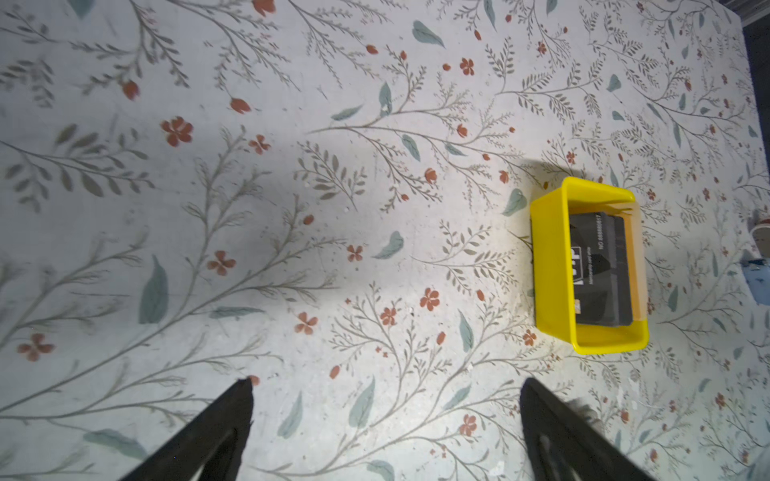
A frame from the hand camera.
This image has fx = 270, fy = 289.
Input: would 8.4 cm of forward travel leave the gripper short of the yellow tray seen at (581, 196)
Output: yes
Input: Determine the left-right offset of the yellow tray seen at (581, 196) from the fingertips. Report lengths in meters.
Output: 0.179 to the right
